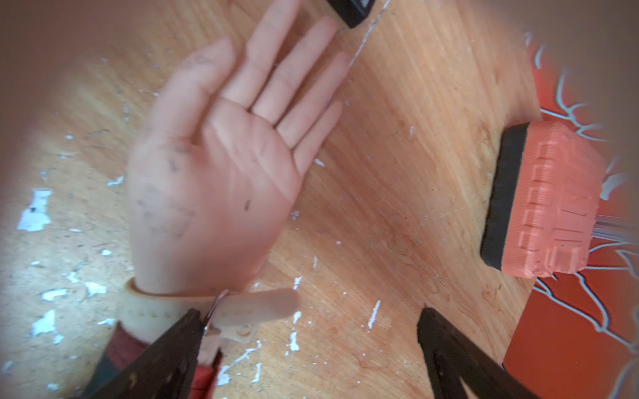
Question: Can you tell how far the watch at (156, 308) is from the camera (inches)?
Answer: 3.9

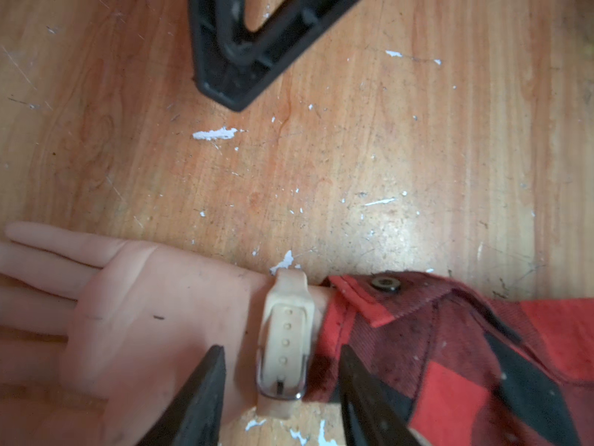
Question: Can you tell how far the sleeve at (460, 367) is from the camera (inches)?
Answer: 4.3

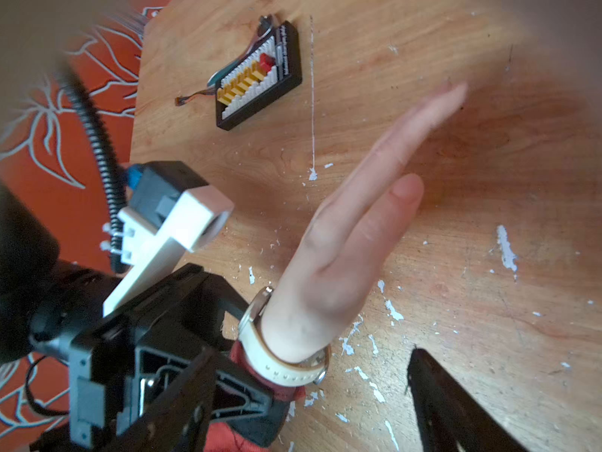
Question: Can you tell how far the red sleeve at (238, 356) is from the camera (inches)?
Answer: 5.8

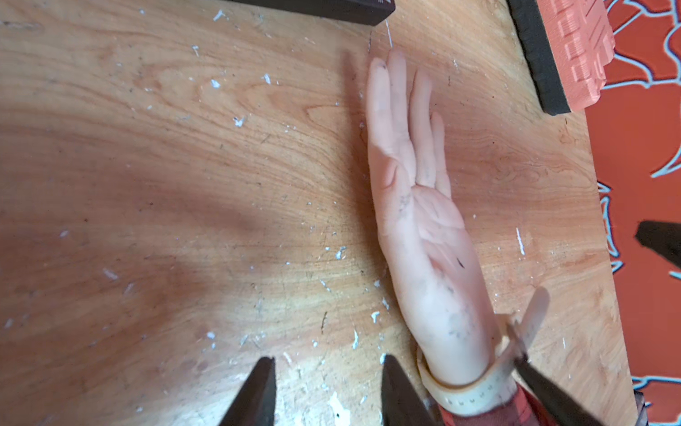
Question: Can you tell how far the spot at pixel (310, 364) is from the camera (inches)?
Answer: 5.8

